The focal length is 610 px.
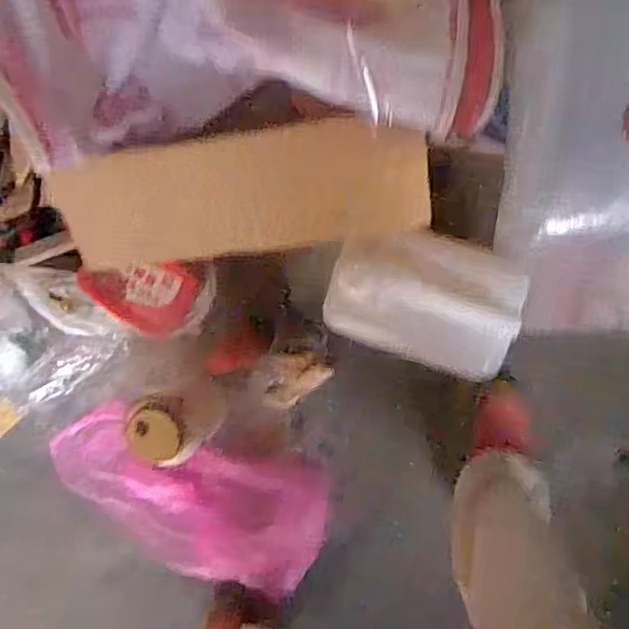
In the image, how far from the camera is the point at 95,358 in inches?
41.65

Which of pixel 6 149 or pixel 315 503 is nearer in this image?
pixel 6 149

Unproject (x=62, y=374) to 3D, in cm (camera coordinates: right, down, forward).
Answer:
(-43.7, 10.3, 105.6)

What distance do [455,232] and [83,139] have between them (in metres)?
0.475

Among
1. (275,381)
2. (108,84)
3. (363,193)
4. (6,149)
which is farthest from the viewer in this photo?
(275,381)

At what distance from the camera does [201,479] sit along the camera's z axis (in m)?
1.083

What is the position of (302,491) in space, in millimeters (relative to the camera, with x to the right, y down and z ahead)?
(-22, 313, 1080)

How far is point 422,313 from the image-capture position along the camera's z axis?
2.721 ft

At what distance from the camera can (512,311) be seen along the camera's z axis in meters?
0.811

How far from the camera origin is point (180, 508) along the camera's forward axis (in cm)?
109.5

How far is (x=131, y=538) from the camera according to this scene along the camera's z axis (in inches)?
44.59

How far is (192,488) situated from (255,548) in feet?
0.513

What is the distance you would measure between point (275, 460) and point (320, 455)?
0.266 feet

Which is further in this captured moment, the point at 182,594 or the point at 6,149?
the point at 182,594

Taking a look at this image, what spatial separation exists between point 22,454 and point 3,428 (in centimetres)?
7.5

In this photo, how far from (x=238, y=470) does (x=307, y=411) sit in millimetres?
163

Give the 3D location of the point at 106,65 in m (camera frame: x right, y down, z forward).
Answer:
(-0.171, -0.205, 0.502)

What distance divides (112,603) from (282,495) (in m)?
0.384

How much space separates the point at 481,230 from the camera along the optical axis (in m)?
0.793

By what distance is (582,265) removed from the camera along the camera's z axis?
926mm

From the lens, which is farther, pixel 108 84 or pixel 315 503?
pixel 315 503

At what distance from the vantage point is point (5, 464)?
116.7 centimetres

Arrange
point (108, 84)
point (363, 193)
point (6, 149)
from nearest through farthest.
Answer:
point (108, 84) < point (6, 149) < point (363, 193)
